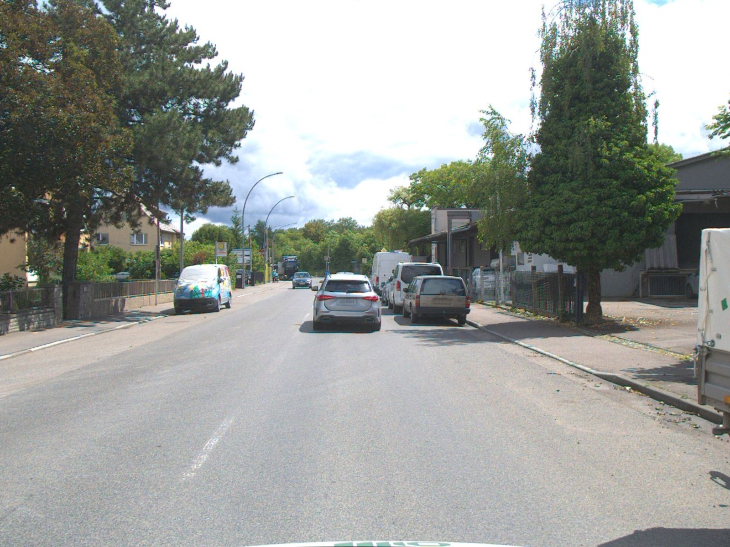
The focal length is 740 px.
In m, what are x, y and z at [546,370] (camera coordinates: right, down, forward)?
(2.95, 1.50, 12.00)

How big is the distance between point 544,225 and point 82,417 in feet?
46.5

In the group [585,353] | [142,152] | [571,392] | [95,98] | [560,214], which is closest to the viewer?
[571,392]

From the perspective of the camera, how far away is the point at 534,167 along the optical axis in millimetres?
20964

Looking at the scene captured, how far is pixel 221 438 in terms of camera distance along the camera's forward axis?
6.81 metres

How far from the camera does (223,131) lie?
26327 mm

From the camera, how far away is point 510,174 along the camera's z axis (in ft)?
66.7

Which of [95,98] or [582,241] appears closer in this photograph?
[95,98]

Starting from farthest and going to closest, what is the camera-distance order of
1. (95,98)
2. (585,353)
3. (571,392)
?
(95,98) > (585,353) > (571,392)

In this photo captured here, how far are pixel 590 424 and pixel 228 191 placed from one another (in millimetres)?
22904

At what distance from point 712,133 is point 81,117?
13.8 meters

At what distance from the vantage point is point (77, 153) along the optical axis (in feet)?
61.5

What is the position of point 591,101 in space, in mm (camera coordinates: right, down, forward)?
(6099, -4420, 19961)

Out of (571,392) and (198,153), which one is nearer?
(571,392)

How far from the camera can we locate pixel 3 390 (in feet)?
32.9

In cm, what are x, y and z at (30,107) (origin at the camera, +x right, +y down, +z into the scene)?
(-797, -377, 1740)

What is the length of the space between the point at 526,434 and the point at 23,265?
44139 mm

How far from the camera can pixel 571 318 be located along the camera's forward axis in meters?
20.9

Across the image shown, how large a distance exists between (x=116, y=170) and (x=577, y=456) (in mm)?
22268

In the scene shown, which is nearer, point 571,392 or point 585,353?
point 571,392

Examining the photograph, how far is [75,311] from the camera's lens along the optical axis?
78.4 ft

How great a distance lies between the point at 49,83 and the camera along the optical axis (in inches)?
665

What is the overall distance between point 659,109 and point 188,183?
16.4m
